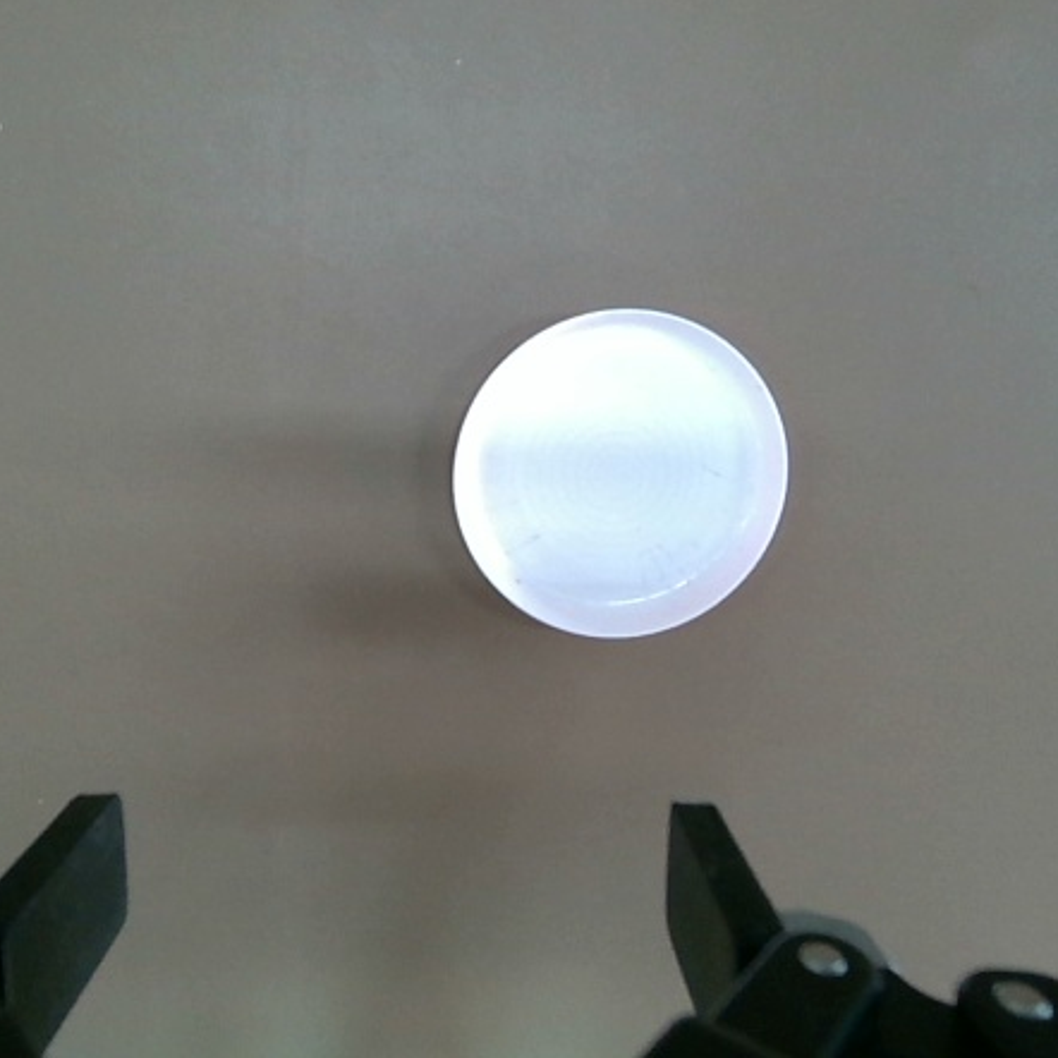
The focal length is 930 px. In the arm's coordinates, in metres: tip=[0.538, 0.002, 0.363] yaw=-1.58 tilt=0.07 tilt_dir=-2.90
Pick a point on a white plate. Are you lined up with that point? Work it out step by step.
White plate: at (621, 472)
Going straight down, the gripper lands at: (427, 472)
Offset right in the picture ≈ 0.108 m
Offset up in the picture ≈ -0.002 m
Picture right, in the arm's axes = (cos(yaw), sin(yaw)) = (cos(-1.58), sin(-1.58)) = (-0.009, -1.000)
Picture up, in the arm's axes = (-sin(yaw), cos(yaw)) = (1.000, -0.009)
Move = offset right × picture right + offset up × picture up = 0.108 × (-0.009, -1.000) + (-0.002) × (1.000, -0.009) = (-0.003, -0.108) m
Goal = tip + move = (0.538, 0.002) + (-0.003, -0.108) = (0.535, -0.106) m
Length of the move = √((-0.003)² + (-0.108)²) = 0.108 m
Lined up (within 0.02 m)? 0.108 ≥ 0.02, so no
